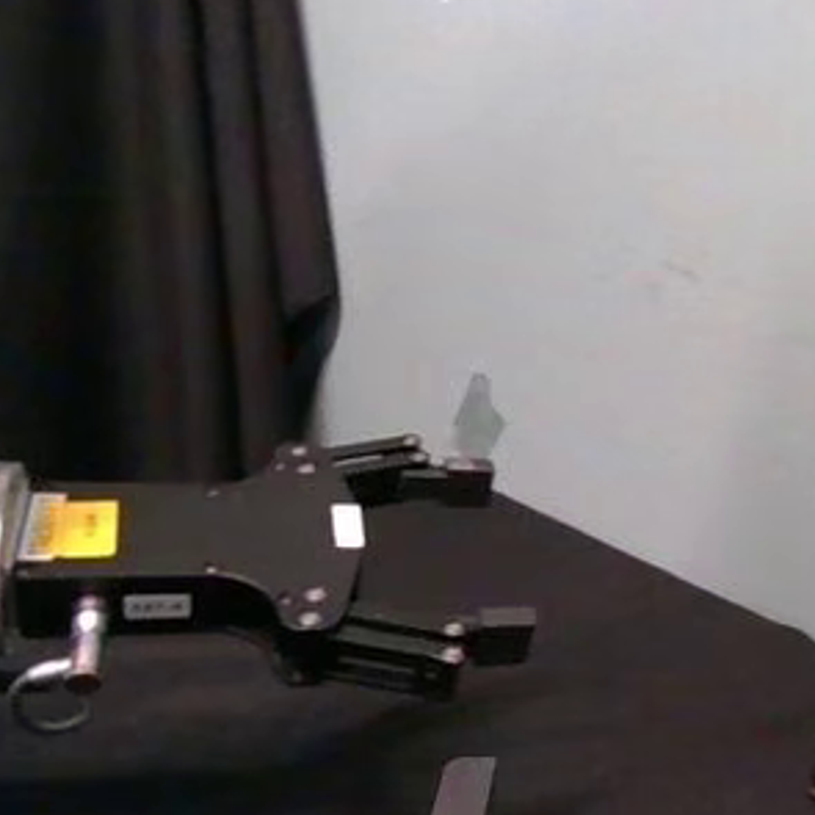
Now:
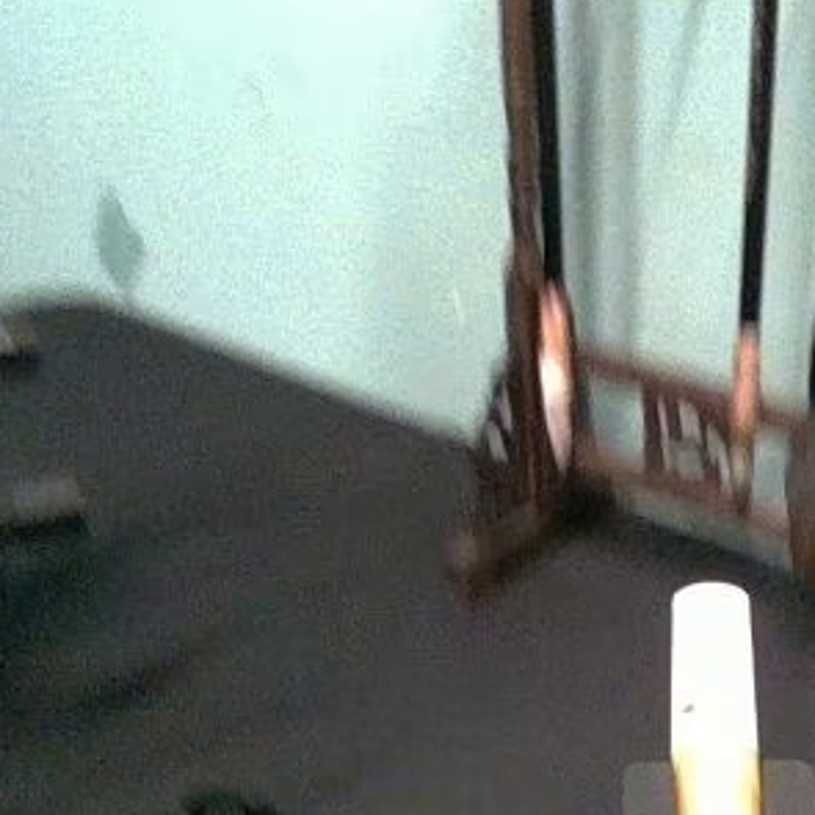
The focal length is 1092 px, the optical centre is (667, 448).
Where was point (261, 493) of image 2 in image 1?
[612, 663]
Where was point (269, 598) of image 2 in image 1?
[630, 765]
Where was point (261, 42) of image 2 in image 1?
[662, 247]
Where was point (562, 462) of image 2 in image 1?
out of view
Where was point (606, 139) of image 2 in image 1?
out of view
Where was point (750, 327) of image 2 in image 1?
out of view
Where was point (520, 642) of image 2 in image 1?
out of view
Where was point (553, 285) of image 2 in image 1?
out of view
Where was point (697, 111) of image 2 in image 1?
out of view
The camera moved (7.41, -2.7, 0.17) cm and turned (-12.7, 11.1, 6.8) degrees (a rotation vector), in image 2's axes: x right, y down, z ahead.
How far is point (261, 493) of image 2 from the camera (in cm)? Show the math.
Same point in image 1: (612, 663)
Lens distortion: small
Corrected for the turn = (612, 663) rotated by (12.7, -11.1, -6.8) degrees = (410, 438)
Parallax in x = 410 − 261 = 149 px
Pixels from centre = 410 − 667 = -257 px
Depth = (focal length × move right − pixels from centre × move ahead) / parallax = (1092 × 7.41 − (-257) × 0.17) / 149 = (8091.72 − (-43.69)) / 149 = 8135.41 / 149 = 54.6 cm
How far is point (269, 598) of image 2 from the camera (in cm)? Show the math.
Same point in image 1: (630, 765)
Lens distortion: small
Corrected for the turn = (630, 765) rotated by (12.7, -11.1, -6.8) degrees = (443, 533)
Parallax in x = 443 − 269 = 174 px
Pixels from centre = 443 − 667 = -224 px
Depth = (focal length × move right − pixels from centre × move ahead) / parallax = (1092 × 7.41 − (-224) × 0.17) / 174 = (8091.72 − (-38.08)) / 174 = 8129.8 / 174 = 46.7 cm
